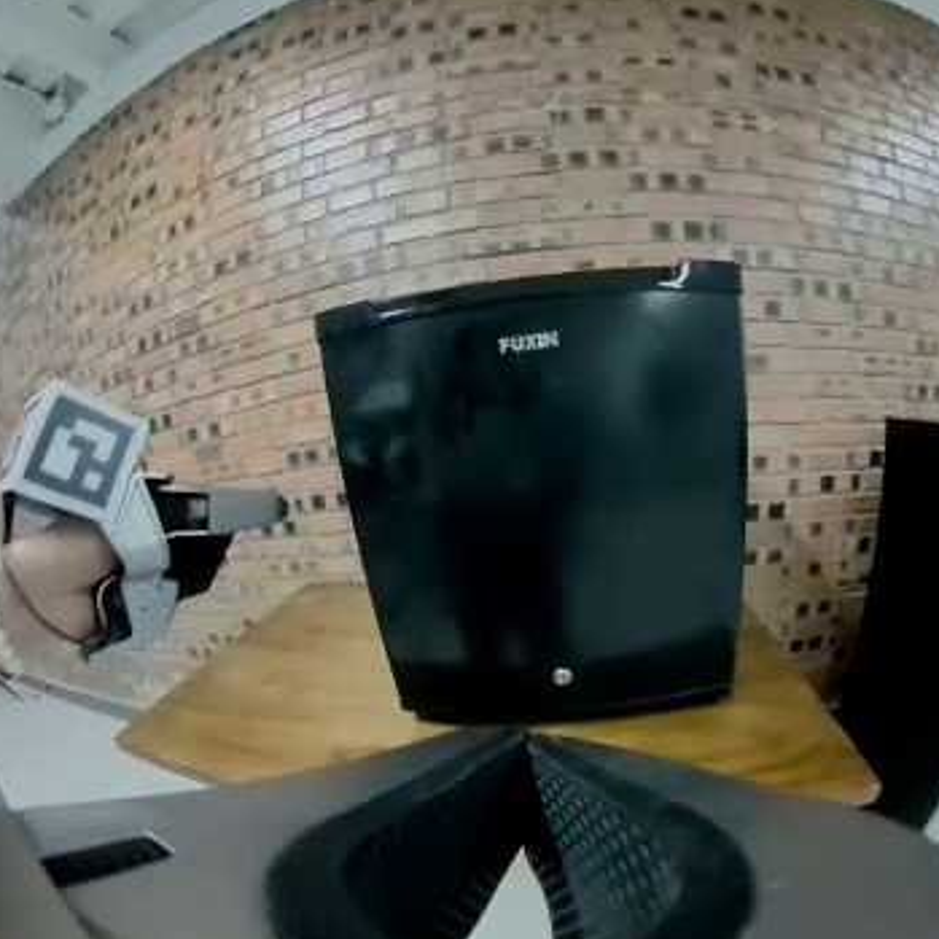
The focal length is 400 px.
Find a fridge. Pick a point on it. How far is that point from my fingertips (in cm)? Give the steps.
Where the fingertips would meet: at (505, 717), depth ~ 10.7 cm
Fridge: at (542, 501), depth ~ 38.5 cm
Forward = object depth - fingertip depth = 38.5 - 10.7 = 27.8 cm
Right of the fingertips ~ 1.8 cm
Down from the fingertips ~ -7.7 cm
Distance = sqrt(forward**2 + right**2 + down**2) = sqrt(27.8**2 + 1.8**2 + (-7.7)**2) = 28.9 cm
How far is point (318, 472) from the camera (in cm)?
98.3
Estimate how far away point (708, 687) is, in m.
0.446
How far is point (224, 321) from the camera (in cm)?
86.7
